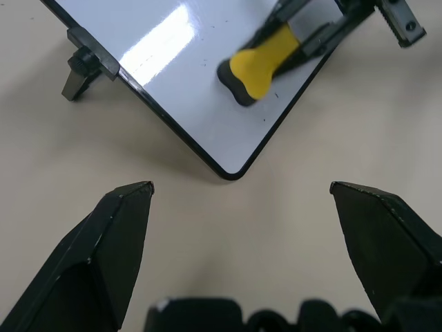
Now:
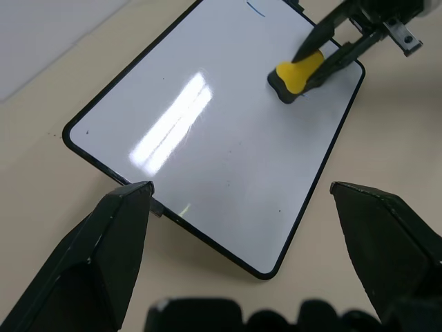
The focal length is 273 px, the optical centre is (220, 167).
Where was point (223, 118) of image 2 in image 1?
out of view
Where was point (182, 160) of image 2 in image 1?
[153, 18]
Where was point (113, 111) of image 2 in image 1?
out of view
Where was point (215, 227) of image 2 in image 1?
[181, 109]
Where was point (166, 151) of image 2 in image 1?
out of view
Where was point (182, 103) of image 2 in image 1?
out of view
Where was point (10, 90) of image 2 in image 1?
out of view
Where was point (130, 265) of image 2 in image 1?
on the gripper
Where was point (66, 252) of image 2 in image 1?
on the gripper
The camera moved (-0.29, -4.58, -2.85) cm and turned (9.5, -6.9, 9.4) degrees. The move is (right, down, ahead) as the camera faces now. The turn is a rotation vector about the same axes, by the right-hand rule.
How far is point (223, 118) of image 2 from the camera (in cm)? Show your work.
In image 1: out of view, so can't triangulate
Depth ≈ 20.9 cm
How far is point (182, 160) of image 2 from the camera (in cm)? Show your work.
In image 1: (153, 18)
Lens distortion: small
Corrected for the turn = (153, 18) rotated by (-9.5, 6.9, -9.4) degrees = (173, 84)
Shift in y = 84 - 160 = -76 px
Pixels from centre = 84 - 167 = -83 px
Depth = (focal length × move down - pixels from centre × move ahead) / shift = (273 × (-4.58) - (-83) × (-2.85)) / (-76) = (-1250.34 - 236.55) / (-76) = -1486.89 / (-76) = 19.6 cm
